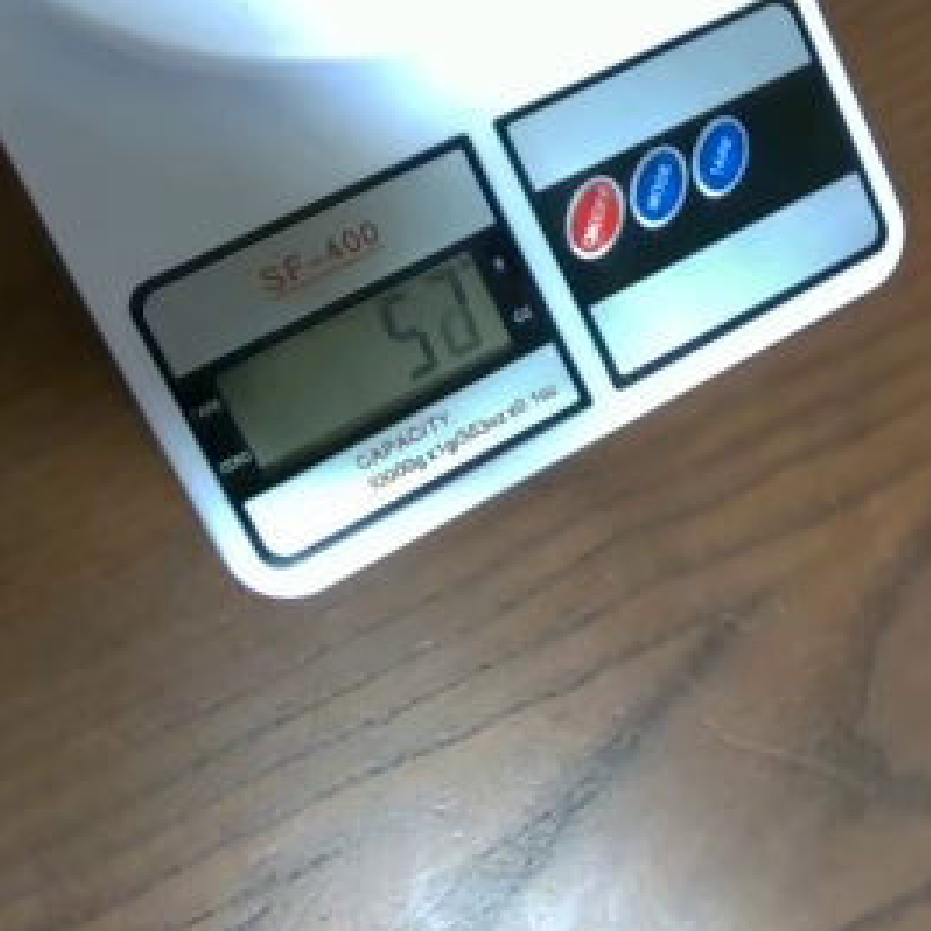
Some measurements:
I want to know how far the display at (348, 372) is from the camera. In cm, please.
Approximately 20.4 cm
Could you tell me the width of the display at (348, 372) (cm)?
Approximately 2.0 cm
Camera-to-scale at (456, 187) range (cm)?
Approximately 20.7 cm
